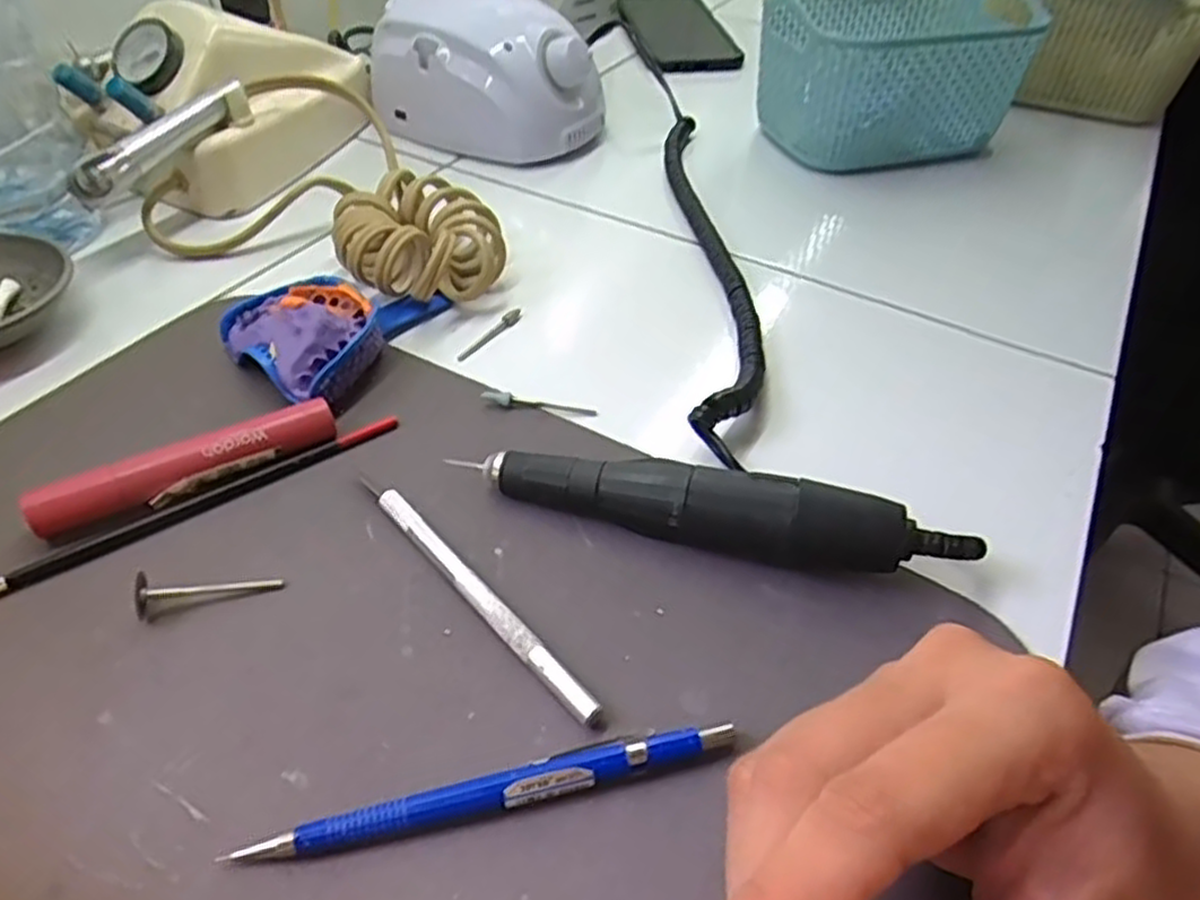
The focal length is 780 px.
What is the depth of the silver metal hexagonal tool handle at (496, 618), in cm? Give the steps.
Endpoints: (364, 478), (599, 725)
True size: about 11.6 cm
Size in pixels = sqrt((599 - 364)^2 + (725 - 478)^2) = 341 px
Distance from the camera = focal length * true size / size in pixels = 780 * 11.6 / 341 = 26.5 cm
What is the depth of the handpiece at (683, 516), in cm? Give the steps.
Endpoints: (446, 461), (981, 540)
True size: about 19.2 cm
Size in pixels = sqrt((981 - 446)^2 + (540 - 461)^2) = 541 px
Distance from the camera = focal length * true size / size in pixels = 780 * 19.2 / 541 = 27.7 cm
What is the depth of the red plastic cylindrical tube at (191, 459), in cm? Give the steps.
Endpoints: (24, 520), (332, 411)
True size: about 12.3 cm
Size in pixels = sqrt((332 - 24)^2 + (520 - 411)^2) = 327 px
Distance from the camera = focal length * true size / size in pixels = 780 * 12.3 / 327 = 29.3 cm
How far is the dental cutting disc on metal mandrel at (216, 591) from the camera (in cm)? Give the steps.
Endpoints: (135, 613), (284, 580)
True size: about 5.1 cm
Size in pixels = sqrt((284 - 135)^2 + (613 - 580)^2) = 153 px
Distance from the camera = focal length * true size / size in pixels = 780 * 5.1 / 153 = 26.0 cm
